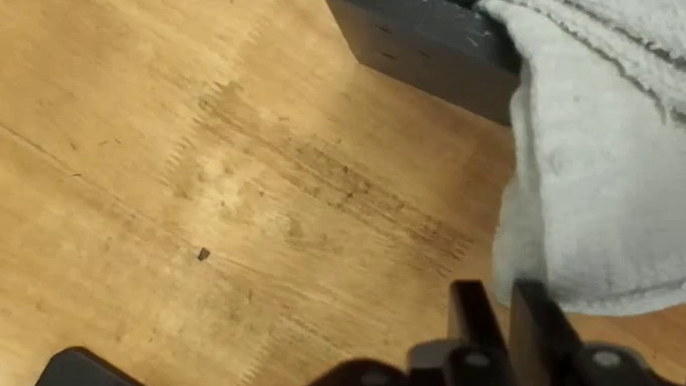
the pale grey-white towel at pixel (x=624, y=159) depth (mm) = 159
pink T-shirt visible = No
the spot at (x=532, y=382) z-depth (mm) = 147
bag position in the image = Bag not visible
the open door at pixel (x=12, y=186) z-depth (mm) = Open door not visible
